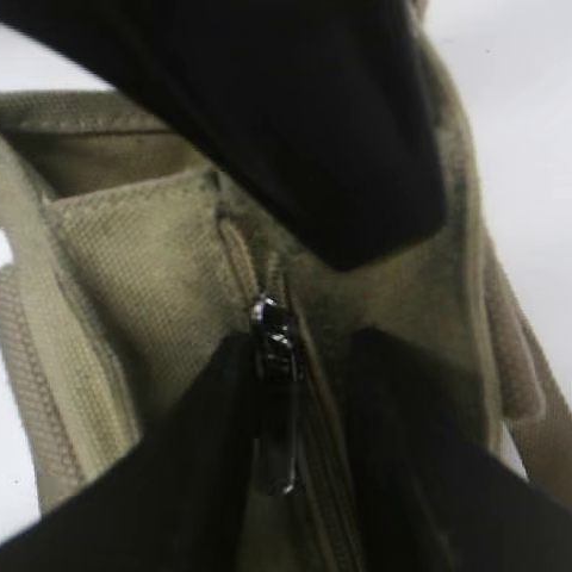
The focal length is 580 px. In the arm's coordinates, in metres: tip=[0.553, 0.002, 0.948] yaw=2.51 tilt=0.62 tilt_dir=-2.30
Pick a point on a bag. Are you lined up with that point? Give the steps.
Bag: at (175, 330)
Going straight down, the gripper lands at: (303, 387)
Error right in the picture ≈ -0.025 m
Error up in the picture ≈ 0.011 m
Picture right, in the arm's axes = (cos(yaw), sin(yaw)) = (cos(2.51), sin(2.51)) = (-0.807, 0.590)
Picture up, in the arm's axes = (-sin(yaw), cos(yaw)) = (-0.590, -0.807)
Move = error right · picture right + error up · picture up = -0.025 · (-0.807, 0.590) + 0.011 · (-0.590, -0.807) = (0.014, -0.024) m
Target = tip + move = (0.553, 0.002) + (0.014, -0.024) = (0.567, -0.022) m
Distance to move = √(0.014² + (-0.024)²) = 0.028 m
Lined up (within 0.02 m)? 0.028 ≥ 0.02, so no
